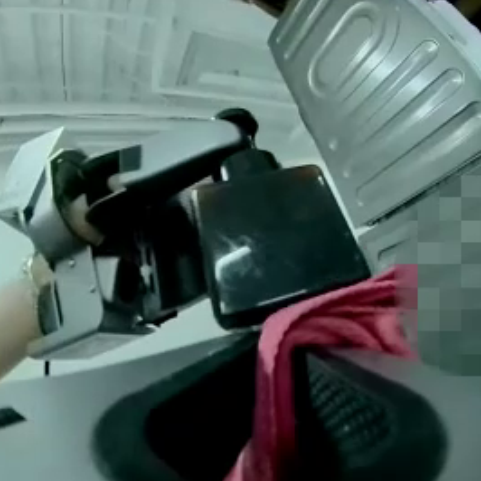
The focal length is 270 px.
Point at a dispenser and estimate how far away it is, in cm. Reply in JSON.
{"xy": [273, 243], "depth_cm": 11.2}
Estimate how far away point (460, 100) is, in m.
0.478
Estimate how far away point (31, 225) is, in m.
0.126
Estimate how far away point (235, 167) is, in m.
0.148
